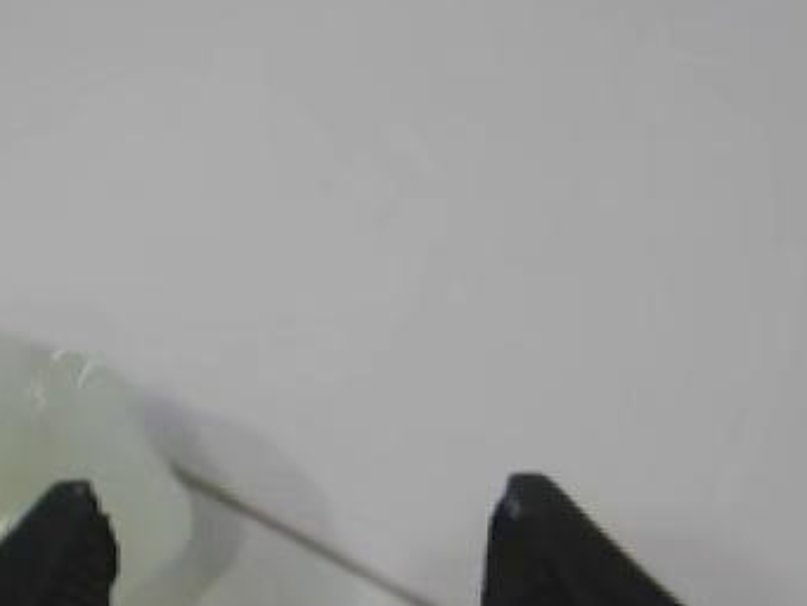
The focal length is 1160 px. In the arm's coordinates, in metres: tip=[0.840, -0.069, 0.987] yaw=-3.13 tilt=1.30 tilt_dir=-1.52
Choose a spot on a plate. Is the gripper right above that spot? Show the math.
Plate: at (86, 434)
Where the gripper would land: below the picture
Error right in the picture ≈ -0.092 m
Error up in the picture ≈ 0.185 m
Picture right, in the arm's axes = (cos(yaw), sin(yaw)) = (cos(-3.13), sin(-3.13)) = (-1.000, -0.012)
Picture up, in the arm's axes = (-sin(yaw), cos(yaw)) = (0.012, -1.000)
Move = error right * picture right + error up * picture up = -0.092 * (-1.000, -0.012) + 0.185 * (0.012, -1.000) = (0.094, -0.184) m
New position = tip + move = (0.840, -0.069) + (0.094, -0.184) = (0.934, -0.253) m
Length of the move = sqrt(0.094^2 + (-0.184)^2) = 0.207 m
Lined up (within 0.02 m)? 0.207 >= 0.02, so no
